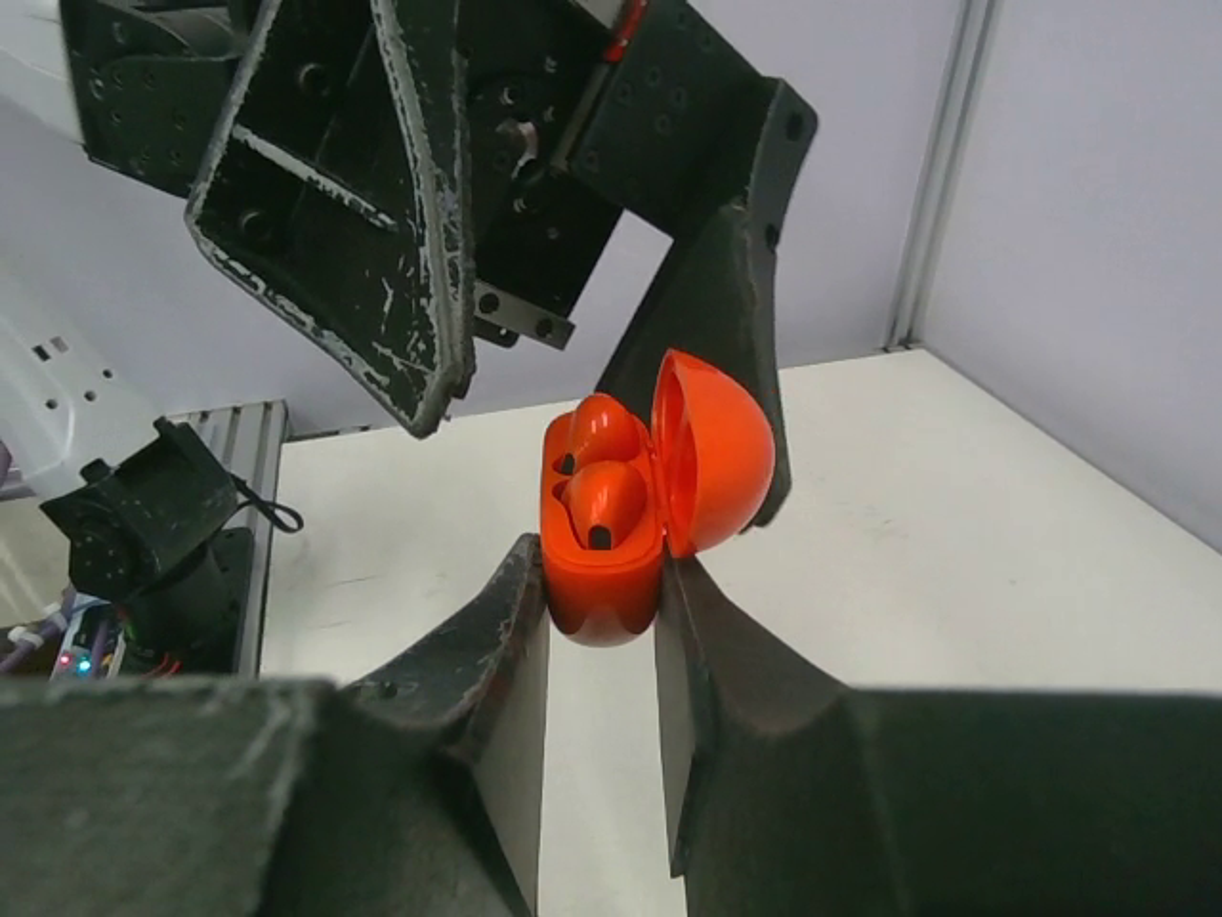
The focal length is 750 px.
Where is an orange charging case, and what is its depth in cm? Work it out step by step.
Position in the image: (634, 491)
Endpoints: (547, 579), (736, 383)
Span in the image = √((736 − 547)² + (579 − 383)²) = 272 px
Physical span ≈ 4.6 cm
Distance from the camera = focal length × physical span ÷ span in the image = 750 × 4.6 ÷ 272 = 12.7 cm
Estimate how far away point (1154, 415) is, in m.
0.632
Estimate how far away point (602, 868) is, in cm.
37.3
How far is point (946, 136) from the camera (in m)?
0.787
